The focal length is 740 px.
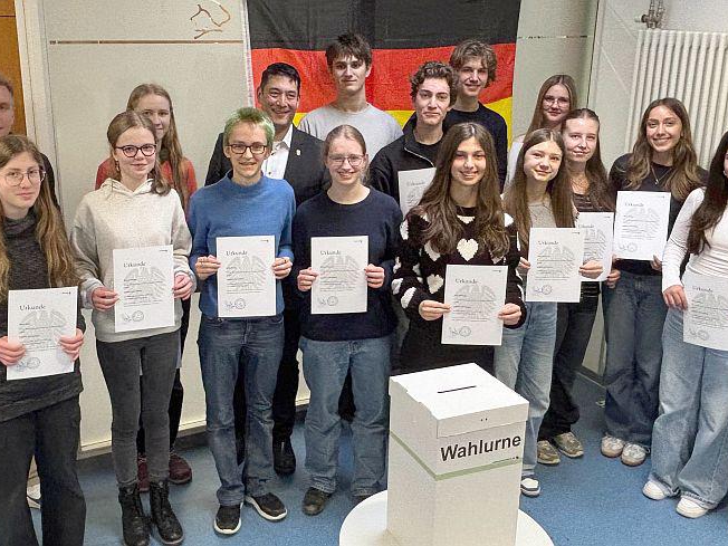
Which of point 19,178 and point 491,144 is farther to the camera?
point 491,144

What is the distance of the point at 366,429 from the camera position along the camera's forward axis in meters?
3.08

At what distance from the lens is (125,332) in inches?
102

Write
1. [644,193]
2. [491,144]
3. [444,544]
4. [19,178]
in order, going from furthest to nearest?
[644,193] > [491,144] > [19,178] > [444,544]

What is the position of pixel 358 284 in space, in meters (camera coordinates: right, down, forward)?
(-0.02, 0.04, 2.80)

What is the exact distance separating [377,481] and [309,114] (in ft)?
5.62

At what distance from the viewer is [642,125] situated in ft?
11.0

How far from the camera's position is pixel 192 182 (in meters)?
3.11

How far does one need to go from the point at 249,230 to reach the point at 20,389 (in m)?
0.94

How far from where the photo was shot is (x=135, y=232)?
8.36 ft

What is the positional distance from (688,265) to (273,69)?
1915 mm

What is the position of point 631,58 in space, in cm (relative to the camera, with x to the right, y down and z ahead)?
(153, -122, 426)

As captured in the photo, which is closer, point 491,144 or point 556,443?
point 491,144

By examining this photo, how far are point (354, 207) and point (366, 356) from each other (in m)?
0.59

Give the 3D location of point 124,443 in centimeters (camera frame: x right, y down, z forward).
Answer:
(-90, 64, 276)

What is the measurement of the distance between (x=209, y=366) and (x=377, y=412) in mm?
720

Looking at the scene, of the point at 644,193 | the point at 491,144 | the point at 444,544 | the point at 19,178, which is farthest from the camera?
the point at 644,193

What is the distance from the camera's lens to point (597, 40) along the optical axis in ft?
14.5

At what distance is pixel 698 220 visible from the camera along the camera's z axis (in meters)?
3.02

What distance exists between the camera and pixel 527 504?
129 inches

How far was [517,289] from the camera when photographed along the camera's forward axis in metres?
2.90

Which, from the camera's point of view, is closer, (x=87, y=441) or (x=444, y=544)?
(x=444, y=544)

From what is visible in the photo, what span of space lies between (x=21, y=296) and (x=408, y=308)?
1.34 metres
